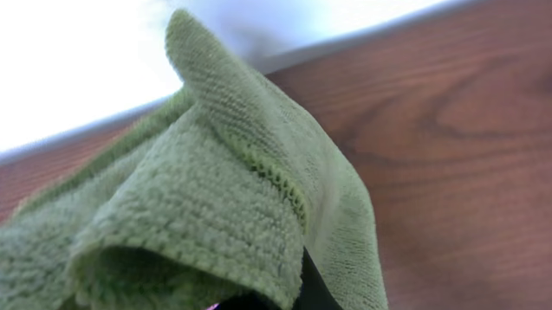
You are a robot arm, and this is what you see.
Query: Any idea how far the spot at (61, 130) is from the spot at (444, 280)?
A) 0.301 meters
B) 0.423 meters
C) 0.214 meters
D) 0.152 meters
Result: B
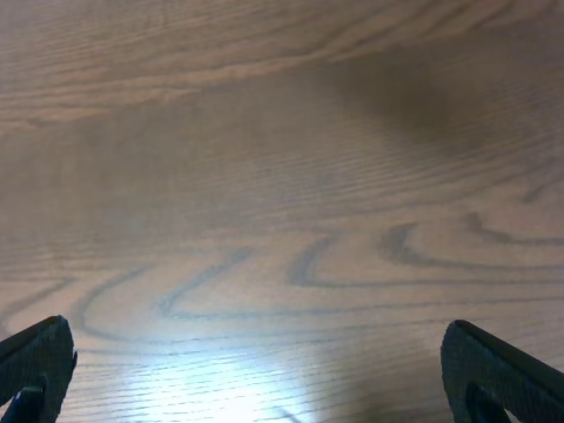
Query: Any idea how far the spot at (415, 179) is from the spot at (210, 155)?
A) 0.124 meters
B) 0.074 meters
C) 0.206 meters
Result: C
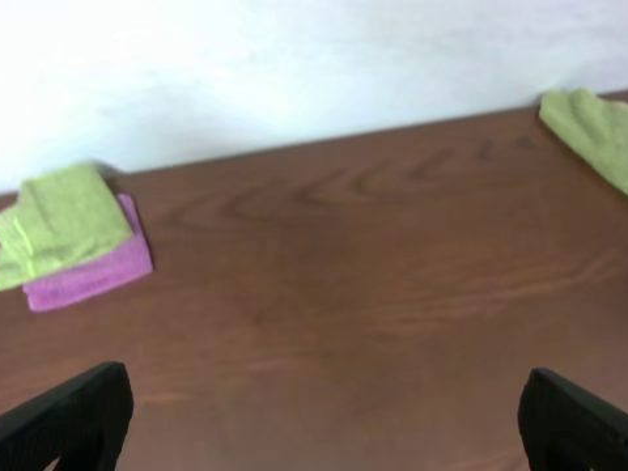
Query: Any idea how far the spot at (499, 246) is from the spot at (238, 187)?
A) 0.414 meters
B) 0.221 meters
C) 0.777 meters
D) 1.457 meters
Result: A
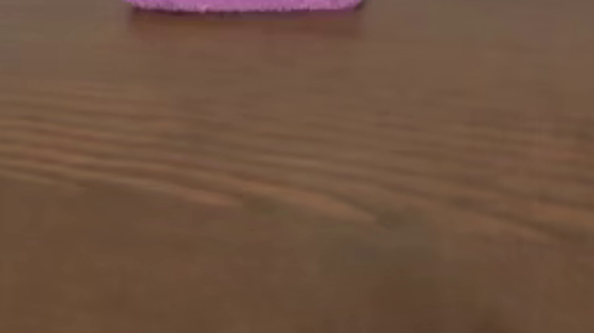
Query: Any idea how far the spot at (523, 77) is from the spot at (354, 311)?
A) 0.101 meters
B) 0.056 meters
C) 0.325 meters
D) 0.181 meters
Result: D
